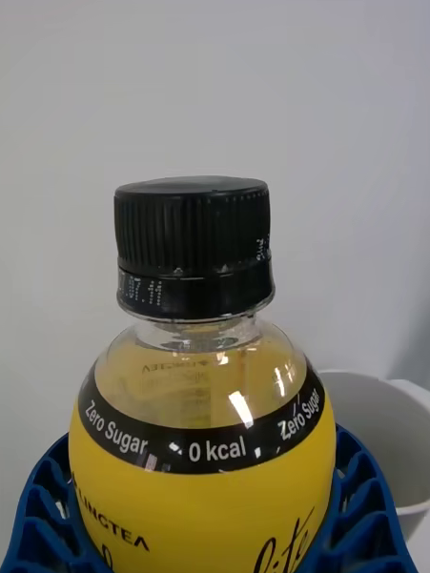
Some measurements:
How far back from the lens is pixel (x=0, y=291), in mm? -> Around 286 mm.
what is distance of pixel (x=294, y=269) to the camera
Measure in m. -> Around 0.428 m.
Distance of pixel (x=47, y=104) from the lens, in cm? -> Around 25.6 cm.
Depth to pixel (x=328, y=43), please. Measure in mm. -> Around 355 mm.
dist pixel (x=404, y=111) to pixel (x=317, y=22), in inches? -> Around 7.1 in.
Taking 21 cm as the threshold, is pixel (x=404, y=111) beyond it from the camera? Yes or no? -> Yes.
